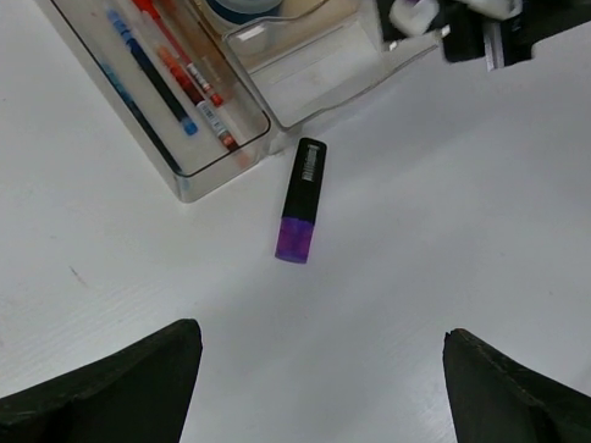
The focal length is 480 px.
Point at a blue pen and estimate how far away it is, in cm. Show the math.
Position in the image: (114, 17)
Edge pixels: (107, 8), (194, 134)
Size in the image = sqrt((194 - 107)**2 + (134 - 8)**2) = 153 px
Physical size ~ 12.0 cm
Distance = focal length * physical size / size in the image = 480 * 12.0 / 153 = 37.6 cm
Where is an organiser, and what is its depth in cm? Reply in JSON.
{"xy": [217, 72], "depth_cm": 37.2}
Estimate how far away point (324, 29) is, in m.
0.427
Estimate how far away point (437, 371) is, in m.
0.412
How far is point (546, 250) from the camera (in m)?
0.462
